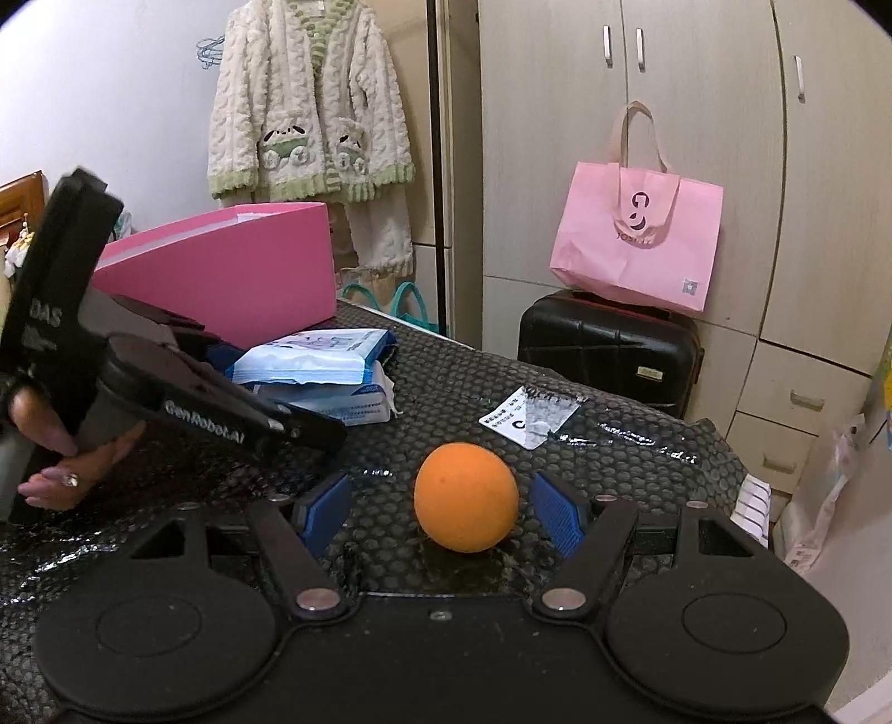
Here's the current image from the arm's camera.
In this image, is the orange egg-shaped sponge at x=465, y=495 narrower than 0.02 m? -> No.
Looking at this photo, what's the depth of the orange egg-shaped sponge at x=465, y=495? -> Depth: 0.142 m.
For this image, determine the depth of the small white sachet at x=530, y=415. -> Around 0.231 m.
